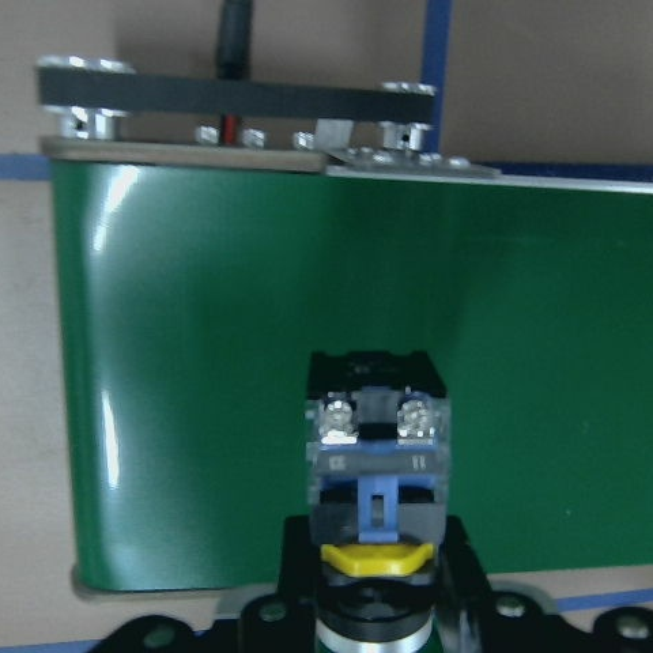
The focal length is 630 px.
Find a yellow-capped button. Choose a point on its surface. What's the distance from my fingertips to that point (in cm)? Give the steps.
Where the fingertips would meet: at (371, 555), depth ≈ 16.0 cm
Yellow-capped button: at (359, 561), depth ≈ 13.4 cm
Ahead = object depth - fingertip depth = 13.4 - 16.0 = -2.6 cm
Right of the fingertips ≈ -0.4 cm
Down from the fingertips ≈ -0.8 cm
Total distance = sqrt(ahead^2 + right^2 + down^2) = sqrt((-2.6)^2 + (-0.4)^2 + (-0.8)^2) = 2.7 cm
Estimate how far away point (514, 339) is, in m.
0.216
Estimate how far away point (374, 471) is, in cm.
13.7
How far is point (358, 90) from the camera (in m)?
0.205
